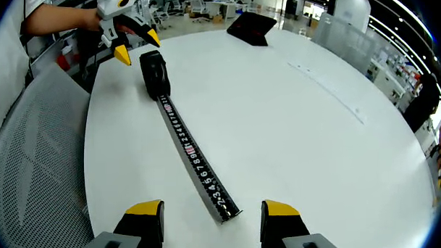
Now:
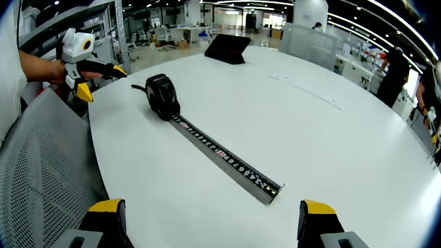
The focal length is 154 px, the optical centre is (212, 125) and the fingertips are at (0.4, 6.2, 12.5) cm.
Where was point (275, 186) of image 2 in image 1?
[233, 207]
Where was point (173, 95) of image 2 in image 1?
[162, 74]
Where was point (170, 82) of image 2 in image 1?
[161, 60]
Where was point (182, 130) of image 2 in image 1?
[164, 113]
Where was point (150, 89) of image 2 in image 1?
[142, 65]
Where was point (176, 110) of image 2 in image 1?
[166, 90]
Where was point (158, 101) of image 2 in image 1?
[147, 78]
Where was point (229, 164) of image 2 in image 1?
[193, 165]
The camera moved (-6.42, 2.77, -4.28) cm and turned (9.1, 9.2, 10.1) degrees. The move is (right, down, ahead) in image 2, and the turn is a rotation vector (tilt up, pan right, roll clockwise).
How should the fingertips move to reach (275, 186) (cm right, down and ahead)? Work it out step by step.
Same point in image 1: (233, 207)
Lens distortion: noticeable, but triangulation still works here
With the camera's turn undone = (233, 207) rotated by (-9.1, -9.2, -10.1) degrees = (227, 236)
Shift in y = 236 - 186 = 50 px
Pixels from centre = 236 - 125 = 111 px
Depth = (focal length · move down - pixels from centre · move ahead) / shift = (154 · 2.77 - 111 · (-4.28)) / 50 = (426.58 - (-475.08)) / 50 = 901.66 / 50 = 18.0 cm
Right of the camera ≈ 8.3 cm
Down from the camera ≈ 8.1 cm
Offset = (right, down, depth) - fingertips = (8.3, 8.1, 18.0) - (0.4, 6.2, 12.5) = (7.9, 1.9, 5.5) cm
Would closing now pinch that exact spot? no
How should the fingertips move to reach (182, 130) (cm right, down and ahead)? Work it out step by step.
Same point in image 1: (164, 113)
Lens distortion: small
With the camera's turn undone = (164, 113) rotated by (-9.1, -9.2, -10.1) degrees = (136, 149)
Shift in x = 136 - 182 = -46 px
Pixels from centre = 136 - 212 = -76 px
Depth = (focal length · move right - pixels from centre · move ahead) / shift = (154 · (-6.42) - (-76) · (-4.28)) / (-46) = (-988.68 - 325.28) / (-46) = -1313.96 / (-46) = 28.6 cm
Right of the camera = (x - centre x) · depth / focal length = (182 - 212) · 28.6 / 154 = -5.6 cm
Down from the camera = (y - centre y) · depth / focal length = (130 - 125) · 28.6 / 154 = 0.9 cm
Offset = (right, down, depth) - fingertips = (-5.6, 0.9, 28.6) - (0.4, 6.2, 12.5) = (-6.0, -5.3, 16.1) cm
Would closing now pinch that exact spot? no
